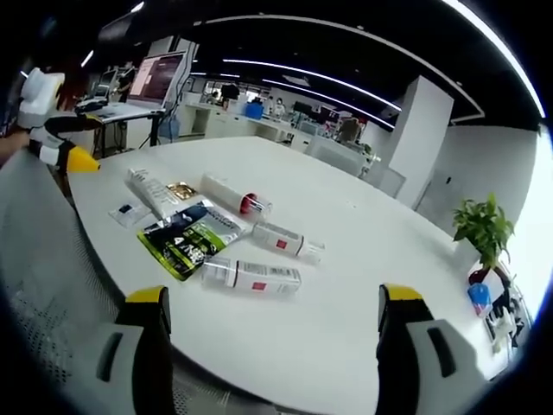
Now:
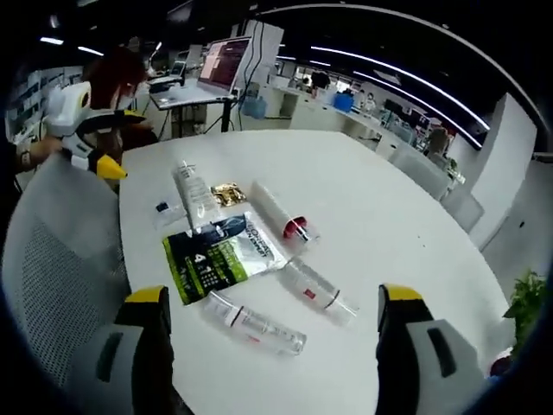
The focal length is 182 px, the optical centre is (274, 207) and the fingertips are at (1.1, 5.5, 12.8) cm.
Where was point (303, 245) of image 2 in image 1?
[259, 214]
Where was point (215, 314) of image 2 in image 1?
[216, 278]
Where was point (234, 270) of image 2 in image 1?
[213, 241]
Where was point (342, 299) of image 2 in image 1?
[308, 243]
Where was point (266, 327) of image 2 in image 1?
[265, 271]
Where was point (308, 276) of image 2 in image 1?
[275, 231]
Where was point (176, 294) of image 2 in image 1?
[168, 275]
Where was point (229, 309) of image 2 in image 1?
[227, 270]
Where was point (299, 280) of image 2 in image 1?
[269, 237]
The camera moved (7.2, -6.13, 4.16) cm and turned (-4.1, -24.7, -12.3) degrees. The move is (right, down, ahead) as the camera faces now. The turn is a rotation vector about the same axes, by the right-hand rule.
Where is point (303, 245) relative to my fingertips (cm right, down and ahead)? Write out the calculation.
Same point in image 1: (259, 214)
Lens distortion: small
With the camera's turn undone = (259, 214) rotated by (4.1, 24.7, 12.3) degrees = (340, 206)
Disparity in y = 206 − 245 = -39 px
Pixels from centre = 206 − 207 = -1 px
Depth = (focal length × move down − pixels from centre × move ahead) ÷ disparity = (182 × (-6.13) − (-1) × 4.16) ÷ (-39) = (-1115.66 − (-4.16)) ÷ (-39) = -1111.5 ÷ (-39) = 28.5 cm
Right of the camera = (x − centre x) × depth ÷ focal length = (303 − 274) × 28.5 ÷ 182 = 4.5 cm
Down from the camera = (y − centre y) × depth ÷ focal length = (245 − 207) × 28.5 ÷ 182 = 6.0 cm
Offset = (right, down, depth) − fingertips = (4.5, 6.0, 28.5) − (1.1, 5.5, 12.8) = (3.4, 0.5, 15.7) cm
Between the fingers? no
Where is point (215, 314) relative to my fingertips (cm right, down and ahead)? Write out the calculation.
Same point in image 1: (216, 278)
Lens distortion: significant, but it mostly cancels in the depth
With the camera's turn undone = (216, 278) rotated by (4.1, 24.7, 12.3) degrees = (285, 255)
Disparity in x = 285 − 215 = 70 px
Pixels from centre = 285 − 274 = 11 px
Depth = (focal length × move right − pixels from centre × move ahead) ÷ disparity = (182 × 7.2 − 11 × 4.16) ÷ 70 = (1310.4 − 45.76) ÷ 70 = 1264.64 ÷ 70 = 18.1 cm
Right of the camera ≈ -7.0 cm
Down from the camera ≈ 12.7 cm
Offset = (right, down, depth) − fingertips = (-7.0, 12.7, 18.1) − (1.1, 5.5, 12.8) = (-8.1, 7.2, 5.3) cm
Between the fingers? no
